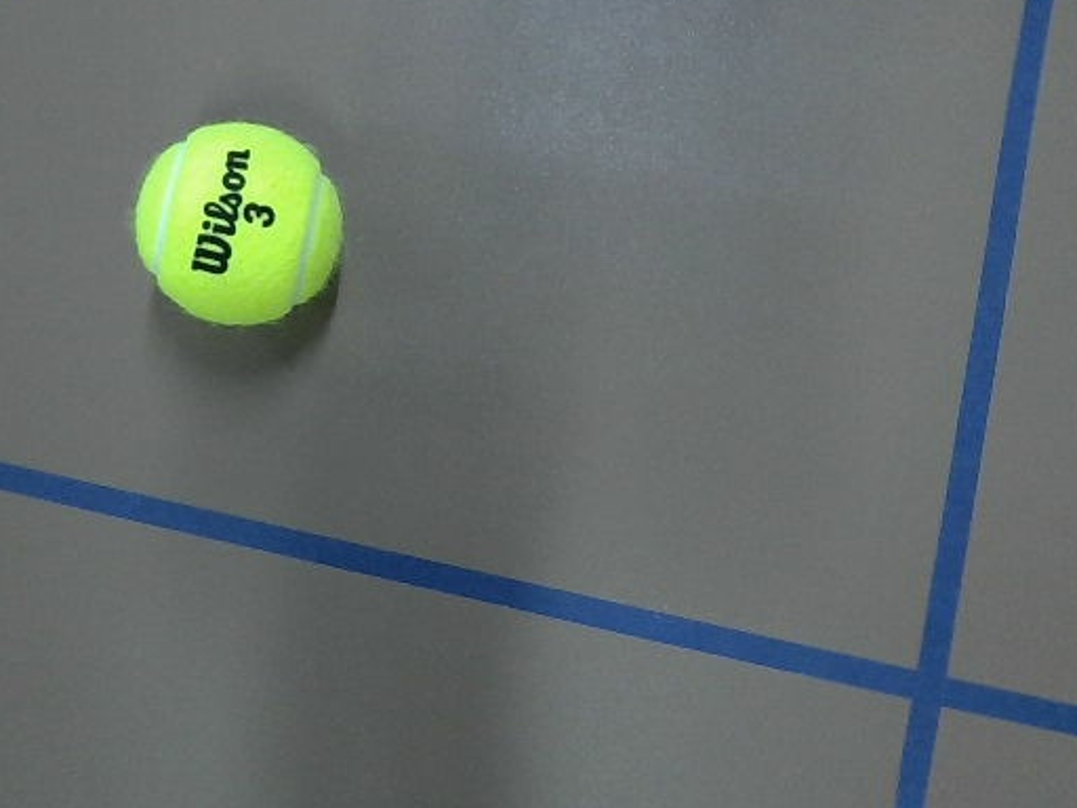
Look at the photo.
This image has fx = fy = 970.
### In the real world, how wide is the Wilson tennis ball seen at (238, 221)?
approximately 64 mm

